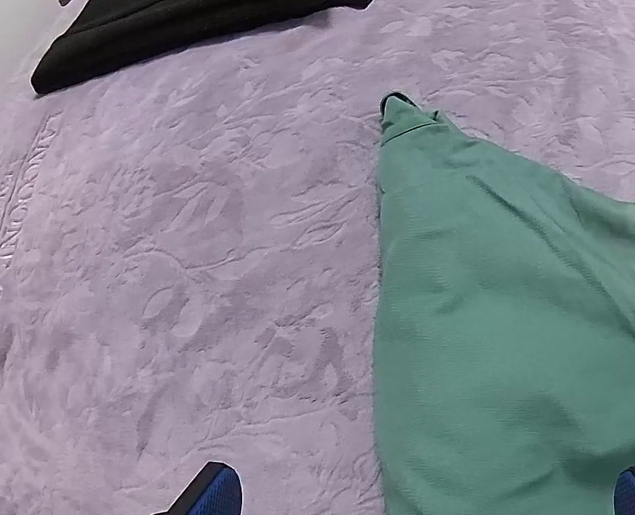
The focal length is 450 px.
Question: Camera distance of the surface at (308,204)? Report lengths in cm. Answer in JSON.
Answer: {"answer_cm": 33}

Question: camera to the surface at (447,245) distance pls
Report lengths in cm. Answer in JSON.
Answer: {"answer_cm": 25}

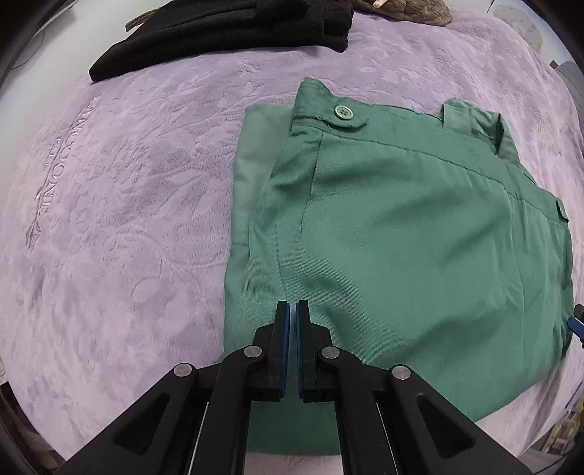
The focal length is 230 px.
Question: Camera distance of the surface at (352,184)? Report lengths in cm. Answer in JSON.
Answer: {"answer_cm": 14}

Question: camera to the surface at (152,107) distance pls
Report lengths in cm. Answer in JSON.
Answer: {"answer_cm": 17}

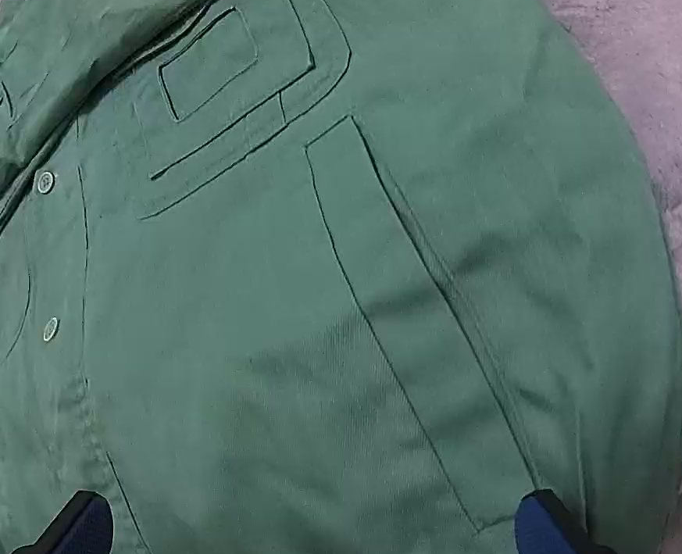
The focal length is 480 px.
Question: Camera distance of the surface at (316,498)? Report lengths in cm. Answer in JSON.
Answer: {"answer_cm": 14}

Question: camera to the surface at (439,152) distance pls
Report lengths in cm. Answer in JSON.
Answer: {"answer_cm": 13}

